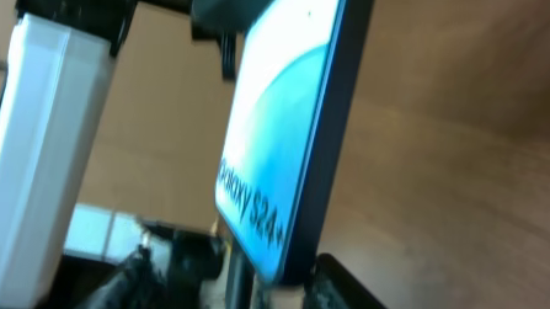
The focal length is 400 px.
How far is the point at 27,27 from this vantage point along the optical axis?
203 mm

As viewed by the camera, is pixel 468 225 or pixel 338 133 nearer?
pixel 338 133

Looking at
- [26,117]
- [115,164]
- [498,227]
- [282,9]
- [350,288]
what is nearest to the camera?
[350,288]

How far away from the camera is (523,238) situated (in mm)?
385

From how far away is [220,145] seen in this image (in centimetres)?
88.5

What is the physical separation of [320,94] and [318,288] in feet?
0.140

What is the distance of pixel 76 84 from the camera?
22.2 cm

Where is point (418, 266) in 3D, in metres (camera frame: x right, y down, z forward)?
(0.167, 0.130, 0.491)

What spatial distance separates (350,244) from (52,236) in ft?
1.518

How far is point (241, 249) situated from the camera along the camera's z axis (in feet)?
0.369

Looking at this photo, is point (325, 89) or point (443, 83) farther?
point (443, 83)

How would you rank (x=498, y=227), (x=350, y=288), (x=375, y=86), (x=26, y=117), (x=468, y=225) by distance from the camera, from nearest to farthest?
(x=350, y=288) < (x=26, y=117) < (x=498, y=227) < (x=468, y=225) < (x=375, y=86)

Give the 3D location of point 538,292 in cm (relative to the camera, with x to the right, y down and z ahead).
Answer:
(22.2, 11.6, 36.5)

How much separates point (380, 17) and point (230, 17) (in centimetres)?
59.1

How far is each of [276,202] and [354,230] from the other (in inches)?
21.63

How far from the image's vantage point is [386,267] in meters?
0.542

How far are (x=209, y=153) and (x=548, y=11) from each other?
25.49 inches

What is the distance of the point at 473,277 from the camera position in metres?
0.424

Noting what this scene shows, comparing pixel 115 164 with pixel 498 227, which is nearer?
pixel 498 227

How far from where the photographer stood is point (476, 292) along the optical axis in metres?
0.417

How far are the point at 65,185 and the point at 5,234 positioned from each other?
0.047 meters

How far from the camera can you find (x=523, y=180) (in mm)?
394

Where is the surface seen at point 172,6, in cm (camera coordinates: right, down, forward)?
(-4.3, -6.2, 16.1)
